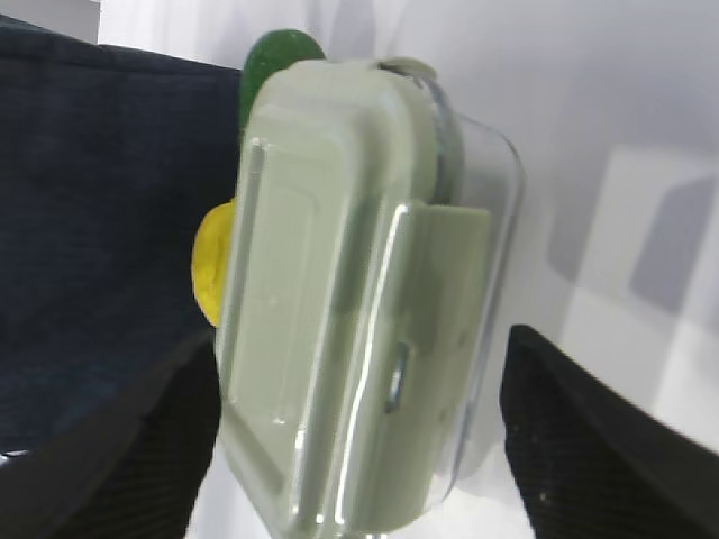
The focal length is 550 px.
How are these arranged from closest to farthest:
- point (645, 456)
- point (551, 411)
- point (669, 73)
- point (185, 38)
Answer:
point (645, 456) → point (551, 411) → point (669, 73) → point (185, 38)

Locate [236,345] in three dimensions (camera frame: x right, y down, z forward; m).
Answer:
(-0.044, 0.033, 0.192)

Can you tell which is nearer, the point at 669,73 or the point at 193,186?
the point at 669,73

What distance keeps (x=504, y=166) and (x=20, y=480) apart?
0.411 feet

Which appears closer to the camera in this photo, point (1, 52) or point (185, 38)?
point (1, 52)

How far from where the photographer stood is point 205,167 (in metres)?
0.310

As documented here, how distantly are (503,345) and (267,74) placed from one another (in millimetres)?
139

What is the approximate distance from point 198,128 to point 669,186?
0.808 ft

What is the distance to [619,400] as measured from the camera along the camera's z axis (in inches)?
3.51

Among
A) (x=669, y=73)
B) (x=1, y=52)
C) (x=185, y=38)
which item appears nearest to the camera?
(x=669, y=73)

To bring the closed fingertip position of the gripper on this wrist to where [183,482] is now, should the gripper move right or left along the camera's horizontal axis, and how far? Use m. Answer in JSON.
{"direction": "left", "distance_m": 0.030}

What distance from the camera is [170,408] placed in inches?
3.59

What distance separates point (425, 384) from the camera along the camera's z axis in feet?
0.442

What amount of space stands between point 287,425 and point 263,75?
0.139 m

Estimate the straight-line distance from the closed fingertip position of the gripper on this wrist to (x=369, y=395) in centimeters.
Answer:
1.5

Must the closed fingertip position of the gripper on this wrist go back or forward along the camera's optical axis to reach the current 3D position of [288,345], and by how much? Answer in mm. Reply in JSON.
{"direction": "forward", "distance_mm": 39}

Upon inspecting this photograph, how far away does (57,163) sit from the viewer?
0.270 m

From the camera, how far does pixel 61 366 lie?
0.292m

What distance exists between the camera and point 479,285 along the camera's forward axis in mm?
140

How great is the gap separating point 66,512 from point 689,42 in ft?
0.482

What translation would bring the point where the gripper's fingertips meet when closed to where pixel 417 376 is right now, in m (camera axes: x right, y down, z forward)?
(0.014, 0.005, 0.011)

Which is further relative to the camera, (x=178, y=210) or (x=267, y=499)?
(x=178, y=210)

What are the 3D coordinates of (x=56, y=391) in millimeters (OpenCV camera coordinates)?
(-162, 76, 296)

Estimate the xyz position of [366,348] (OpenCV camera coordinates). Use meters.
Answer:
(0.001, 0.024, 0.131)

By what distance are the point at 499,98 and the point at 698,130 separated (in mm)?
63

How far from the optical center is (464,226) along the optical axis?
5.07 inches

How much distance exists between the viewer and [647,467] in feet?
0.231
